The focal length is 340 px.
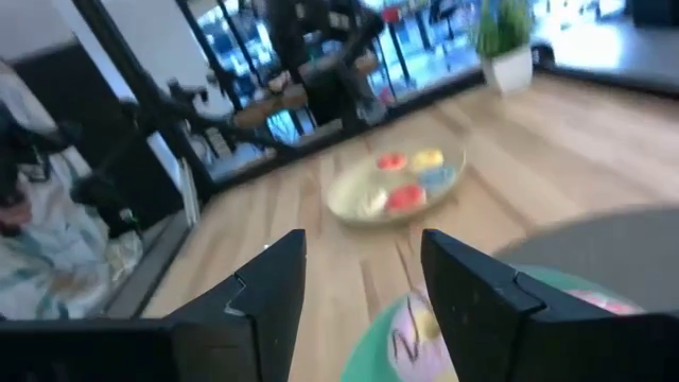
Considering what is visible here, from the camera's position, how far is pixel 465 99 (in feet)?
2.274

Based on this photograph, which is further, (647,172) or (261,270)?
(647,172)

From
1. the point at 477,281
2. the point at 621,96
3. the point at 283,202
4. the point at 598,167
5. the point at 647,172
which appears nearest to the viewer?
the point at 477,281

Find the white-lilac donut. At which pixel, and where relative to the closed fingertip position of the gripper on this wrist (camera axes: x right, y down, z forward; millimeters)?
[413,329], offset (40, 75, 125)

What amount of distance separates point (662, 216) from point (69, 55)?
3.295m

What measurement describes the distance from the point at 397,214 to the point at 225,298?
0.362m

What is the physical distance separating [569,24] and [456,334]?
4359 mm

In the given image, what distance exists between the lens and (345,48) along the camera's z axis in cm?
62.1

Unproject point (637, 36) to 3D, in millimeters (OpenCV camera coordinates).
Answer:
(2526, -1310, 2897)

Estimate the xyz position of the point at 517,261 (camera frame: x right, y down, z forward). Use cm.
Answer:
(15.5, 6.1, 29.9)

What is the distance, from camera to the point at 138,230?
0.817 metres

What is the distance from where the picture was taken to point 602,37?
3.178m

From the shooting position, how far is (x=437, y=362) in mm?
204

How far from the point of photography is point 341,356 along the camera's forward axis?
29.1 centimetres

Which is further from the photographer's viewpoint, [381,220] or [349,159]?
[349,159]

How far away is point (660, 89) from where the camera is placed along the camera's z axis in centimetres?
41.8

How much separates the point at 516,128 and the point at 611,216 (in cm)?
23.6

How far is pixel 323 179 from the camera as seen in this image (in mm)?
633
